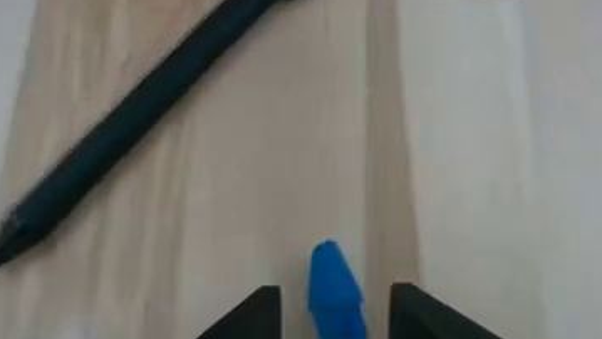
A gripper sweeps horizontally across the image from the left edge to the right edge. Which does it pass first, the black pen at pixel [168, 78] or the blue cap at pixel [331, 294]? the black pen
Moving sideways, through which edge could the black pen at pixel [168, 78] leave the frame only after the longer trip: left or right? right
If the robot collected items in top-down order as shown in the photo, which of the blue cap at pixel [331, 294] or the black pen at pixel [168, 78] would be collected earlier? the black pen
